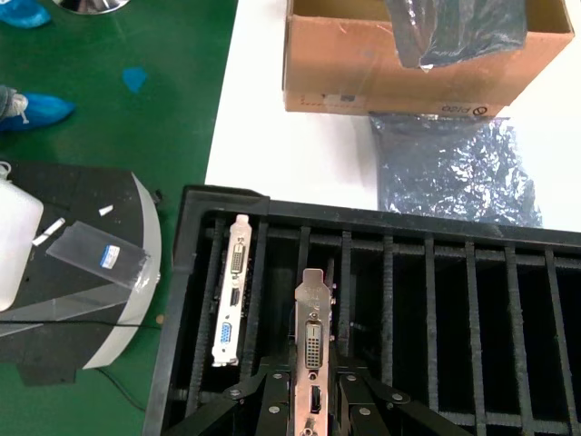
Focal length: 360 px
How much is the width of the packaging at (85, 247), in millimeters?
99 mm.
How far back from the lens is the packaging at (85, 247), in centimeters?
86.4 cm.
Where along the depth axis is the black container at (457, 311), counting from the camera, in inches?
13.4 in.
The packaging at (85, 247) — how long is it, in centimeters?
24.2 cm.
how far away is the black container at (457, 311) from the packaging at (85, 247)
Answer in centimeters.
84.6 cm.
